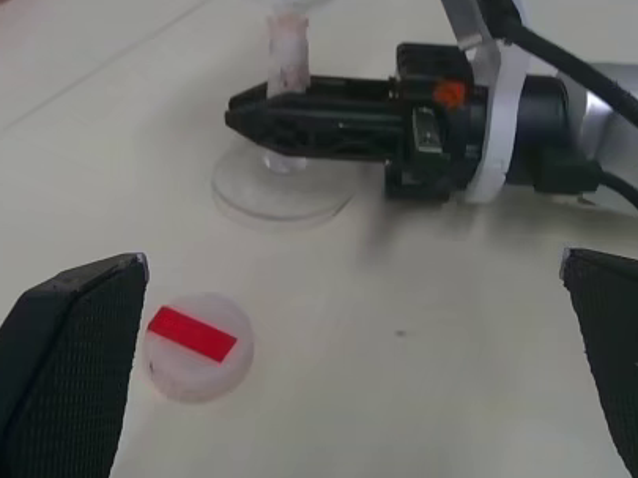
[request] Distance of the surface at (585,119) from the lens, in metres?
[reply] It's 0.227 metres away.
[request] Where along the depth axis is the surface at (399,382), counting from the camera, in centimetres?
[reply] Somewhere near 22.0 centimetres.
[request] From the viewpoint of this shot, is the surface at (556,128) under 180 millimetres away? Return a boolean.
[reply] false
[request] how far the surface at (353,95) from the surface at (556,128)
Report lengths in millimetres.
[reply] My estimate is 78 millimetres.
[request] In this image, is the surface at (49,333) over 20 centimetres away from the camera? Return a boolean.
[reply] false
